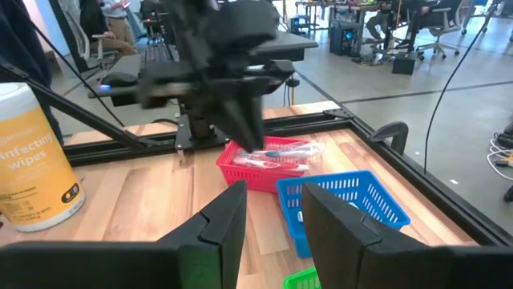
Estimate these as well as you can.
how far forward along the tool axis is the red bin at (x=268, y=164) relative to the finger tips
31.4 centimeters.
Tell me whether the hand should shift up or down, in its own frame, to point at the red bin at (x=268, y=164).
Down.
